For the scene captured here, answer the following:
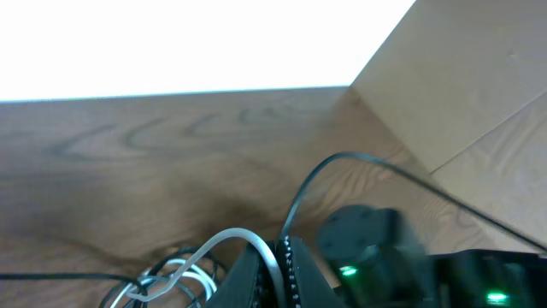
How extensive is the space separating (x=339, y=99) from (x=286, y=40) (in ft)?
1.12

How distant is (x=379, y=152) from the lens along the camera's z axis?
81.2 centimetres

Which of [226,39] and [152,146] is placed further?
[226,39]

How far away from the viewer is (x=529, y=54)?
26.04 inches

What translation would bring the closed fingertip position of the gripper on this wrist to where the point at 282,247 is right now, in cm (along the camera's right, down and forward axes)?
(0.3, -0.4, -0.8)

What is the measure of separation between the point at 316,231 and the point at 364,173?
26.3 centimetres

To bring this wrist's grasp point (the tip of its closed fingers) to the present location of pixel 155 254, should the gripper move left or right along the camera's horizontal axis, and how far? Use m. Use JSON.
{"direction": "left", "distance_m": 0.154}

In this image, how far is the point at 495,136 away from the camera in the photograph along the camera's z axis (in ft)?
2.43

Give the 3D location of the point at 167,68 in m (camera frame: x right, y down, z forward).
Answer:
(-0.198, -0.156, 0.505)

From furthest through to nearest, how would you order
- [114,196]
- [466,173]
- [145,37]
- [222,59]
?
[466,173]
[222,59]
[145,37]
[114,196]

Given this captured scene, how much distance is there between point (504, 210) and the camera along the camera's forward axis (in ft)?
2.49

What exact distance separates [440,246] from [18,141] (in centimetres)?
82.6

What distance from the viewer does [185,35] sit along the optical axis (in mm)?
473

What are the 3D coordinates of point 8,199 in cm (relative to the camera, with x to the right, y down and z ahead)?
(-30.8, 5.2, 31.7)

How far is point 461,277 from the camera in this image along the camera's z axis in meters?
0.22

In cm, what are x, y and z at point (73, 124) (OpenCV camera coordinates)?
(-30.4, -4.5, 41.4)

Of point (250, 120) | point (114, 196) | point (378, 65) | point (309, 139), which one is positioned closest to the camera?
point (114, 196)

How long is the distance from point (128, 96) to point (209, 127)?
0.503 ft

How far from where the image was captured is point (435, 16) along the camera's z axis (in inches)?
30.80

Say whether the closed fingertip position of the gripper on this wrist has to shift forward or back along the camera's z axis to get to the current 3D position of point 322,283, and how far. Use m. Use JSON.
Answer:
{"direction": "back", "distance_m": 0.031}

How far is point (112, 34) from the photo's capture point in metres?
0.40

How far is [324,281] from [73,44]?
0.47m

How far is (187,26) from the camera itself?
462 millimetres

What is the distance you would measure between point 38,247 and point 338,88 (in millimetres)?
881

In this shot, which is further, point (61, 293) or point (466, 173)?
point (466, 173)

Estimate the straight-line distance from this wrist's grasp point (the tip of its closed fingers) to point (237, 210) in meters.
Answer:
0.37

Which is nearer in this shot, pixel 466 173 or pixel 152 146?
pixel 152 146
